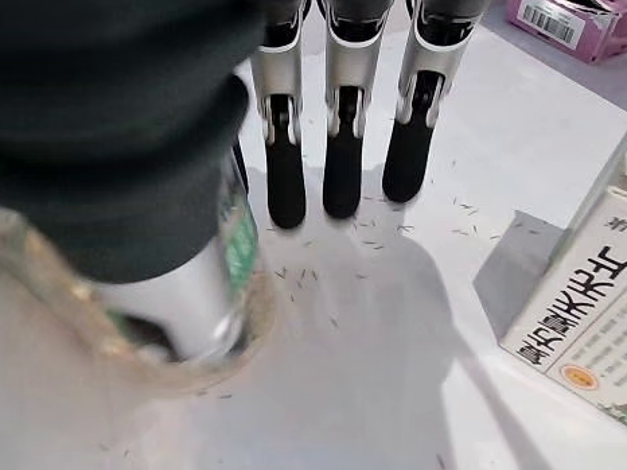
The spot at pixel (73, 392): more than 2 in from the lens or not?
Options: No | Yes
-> Yes
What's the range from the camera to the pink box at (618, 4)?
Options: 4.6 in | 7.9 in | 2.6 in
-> 7.9 in
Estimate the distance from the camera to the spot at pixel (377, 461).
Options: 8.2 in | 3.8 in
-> 3.8 in
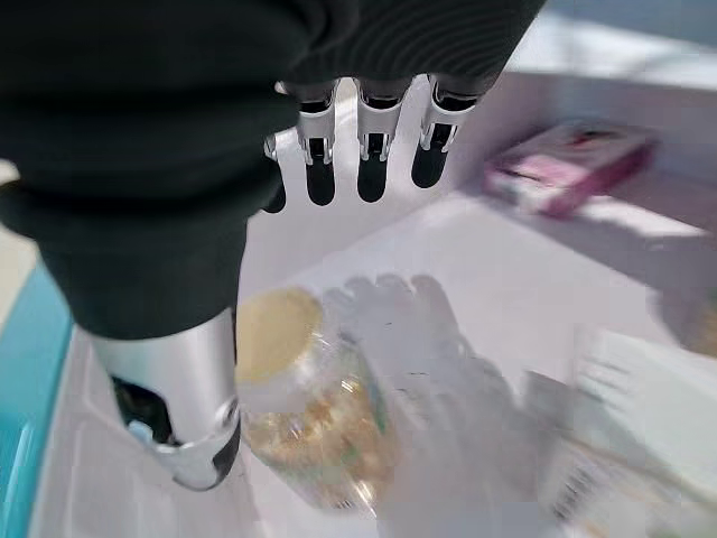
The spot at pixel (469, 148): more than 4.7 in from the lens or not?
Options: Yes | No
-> Yes
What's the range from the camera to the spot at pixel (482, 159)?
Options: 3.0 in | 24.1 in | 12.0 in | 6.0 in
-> 12.0 in
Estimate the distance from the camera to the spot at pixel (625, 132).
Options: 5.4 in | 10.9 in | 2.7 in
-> 10.9 in
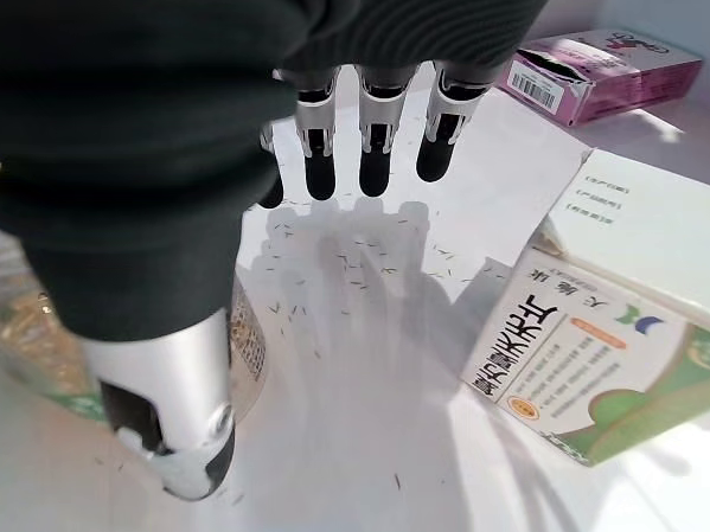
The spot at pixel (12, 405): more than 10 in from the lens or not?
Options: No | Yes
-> No
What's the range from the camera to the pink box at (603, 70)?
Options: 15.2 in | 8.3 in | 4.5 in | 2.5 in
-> 8.3 in
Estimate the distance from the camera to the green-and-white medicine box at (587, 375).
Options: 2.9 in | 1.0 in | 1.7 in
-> 2.9 in
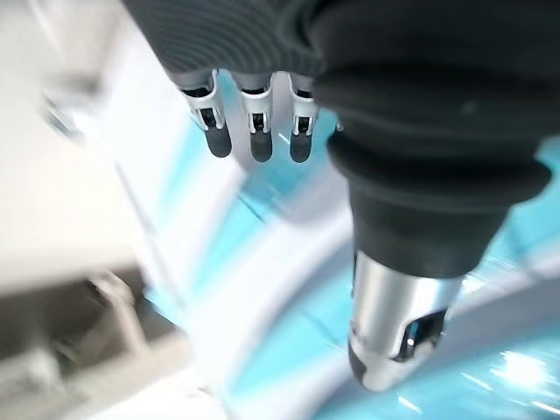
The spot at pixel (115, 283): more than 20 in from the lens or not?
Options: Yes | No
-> Yes
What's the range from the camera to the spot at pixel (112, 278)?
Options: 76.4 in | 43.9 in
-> 43.9 in
